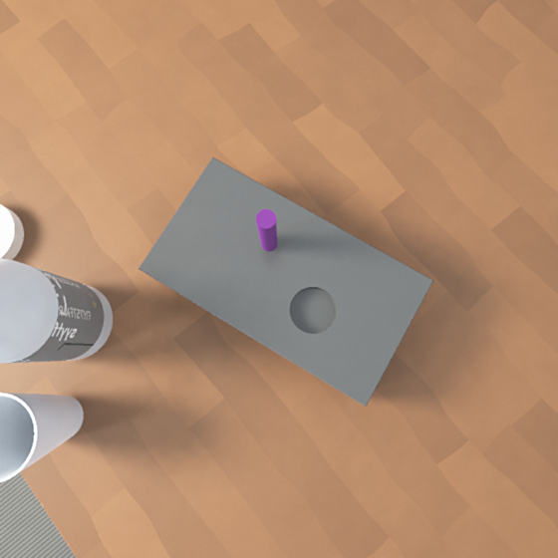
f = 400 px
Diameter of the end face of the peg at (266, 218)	0.4 inches
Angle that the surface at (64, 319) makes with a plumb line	0°
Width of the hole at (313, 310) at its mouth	1.2 inches
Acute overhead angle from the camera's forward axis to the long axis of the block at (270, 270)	56°
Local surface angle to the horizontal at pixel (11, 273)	58°
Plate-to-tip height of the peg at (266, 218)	1.9 inches
